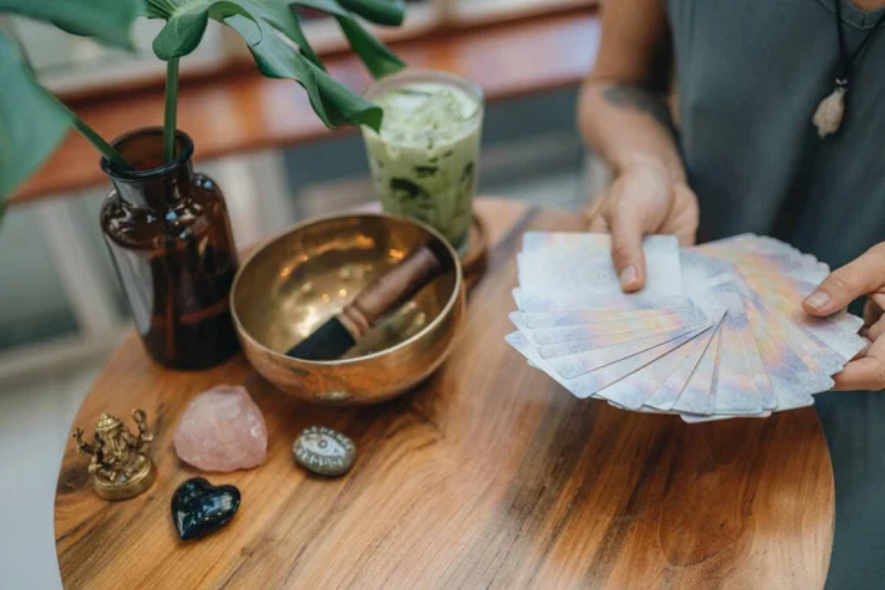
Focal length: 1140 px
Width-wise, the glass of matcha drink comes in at 0.07 m.
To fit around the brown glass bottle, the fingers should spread 0.07 m.
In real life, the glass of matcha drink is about 0.12 m long.
